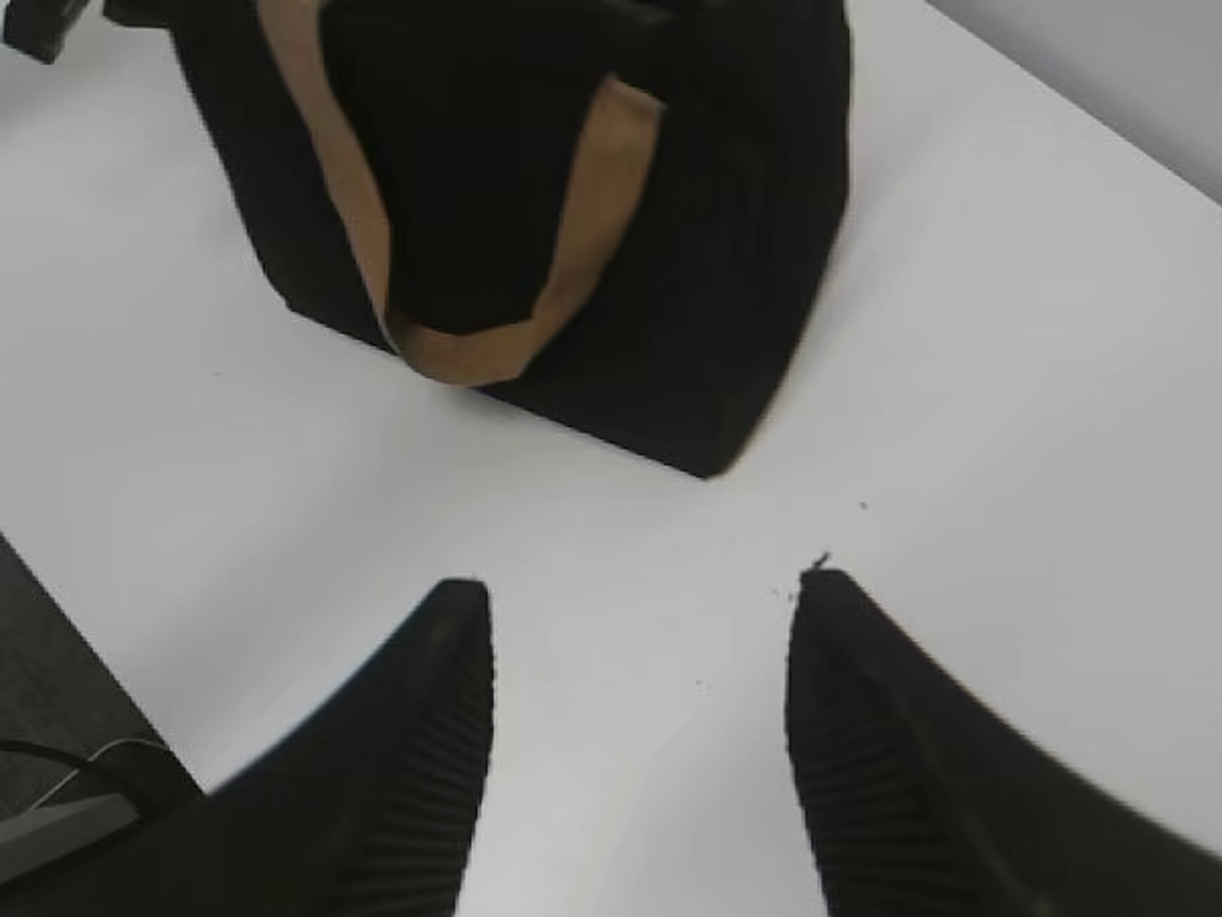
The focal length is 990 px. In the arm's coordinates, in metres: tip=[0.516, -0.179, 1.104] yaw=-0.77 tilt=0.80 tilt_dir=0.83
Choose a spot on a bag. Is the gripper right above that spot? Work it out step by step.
Bag: at (589, 203)
Where the gripper would land: (646, 790)
Gap right in the image: about -0.020 m
Gap up in the image: about 0.203 m
Image right, in the arm's axes = (cos(yaw), sin(yaw)) = (cos(-0.77), sin(-0.77)) = (0.718, -0.696)
Image up, in the arm's axes = (-sin(yaw), cos(yaw)) = (0.696, 0.718)
Move = gap right * image right + gap up * image up = -0.020 * (0.718, -0.696) + 0.203 * (0.696, 0.718) = (0.127, 0.160) m
New position = tip + move = (0.516, -0.179) + (0.127, 0.160) = (0.643, -0.019) m
Distance to move = sqrt(0.127^2 + 0.160^2) = 0.204 m
Lined up (within 0.02 m)? 0.204 >= 0.02, so no
